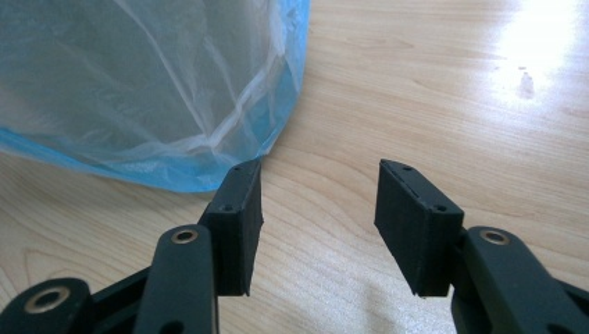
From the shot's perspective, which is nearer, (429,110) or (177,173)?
(177,173)

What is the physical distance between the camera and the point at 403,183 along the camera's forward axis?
0.280ft

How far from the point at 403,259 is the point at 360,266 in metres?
0.062

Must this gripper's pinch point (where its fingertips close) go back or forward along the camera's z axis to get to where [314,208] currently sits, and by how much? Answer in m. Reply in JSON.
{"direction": "forward", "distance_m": 0.054}

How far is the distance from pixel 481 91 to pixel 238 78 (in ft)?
0.547

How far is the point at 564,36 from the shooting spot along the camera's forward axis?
0.236 m

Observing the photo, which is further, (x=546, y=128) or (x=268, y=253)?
(x=546, y=128)

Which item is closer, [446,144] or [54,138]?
[54,138]

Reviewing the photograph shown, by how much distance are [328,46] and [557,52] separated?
0.176 meters

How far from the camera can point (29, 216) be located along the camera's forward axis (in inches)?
7.58

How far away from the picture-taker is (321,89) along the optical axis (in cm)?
23.7

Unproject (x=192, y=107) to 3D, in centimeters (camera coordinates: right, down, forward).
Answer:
(-5.1, -2.9, 15.1)

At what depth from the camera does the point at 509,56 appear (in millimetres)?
230

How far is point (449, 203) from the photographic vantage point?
0.241ft

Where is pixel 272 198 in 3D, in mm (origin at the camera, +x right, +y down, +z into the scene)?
(-12, 18, 175)

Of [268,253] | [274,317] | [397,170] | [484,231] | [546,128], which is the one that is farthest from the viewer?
[546,128]

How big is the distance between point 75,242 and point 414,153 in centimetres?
20.6

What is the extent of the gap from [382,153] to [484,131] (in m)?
0.064

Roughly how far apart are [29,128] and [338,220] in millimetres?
154

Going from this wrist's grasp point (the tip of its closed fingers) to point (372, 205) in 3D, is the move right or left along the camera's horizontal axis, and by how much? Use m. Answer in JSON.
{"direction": "right", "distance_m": 0.034}

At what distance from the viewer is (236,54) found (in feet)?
0.509

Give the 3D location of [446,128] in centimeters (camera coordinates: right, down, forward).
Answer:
(9.6, -2.4, 19.0)

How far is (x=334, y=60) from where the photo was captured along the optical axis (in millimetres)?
263

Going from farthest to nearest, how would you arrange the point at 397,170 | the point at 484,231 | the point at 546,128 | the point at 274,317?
1. the point at 546,128
2. the point at 274,317
3. the point at 397,170
4. the point at 484,231

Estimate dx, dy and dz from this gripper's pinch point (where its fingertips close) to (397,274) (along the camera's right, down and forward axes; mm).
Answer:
(38, 43, 24)

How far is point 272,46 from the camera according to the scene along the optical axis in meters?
0.176

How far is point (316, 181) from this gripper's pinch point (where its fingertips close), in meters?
0.066
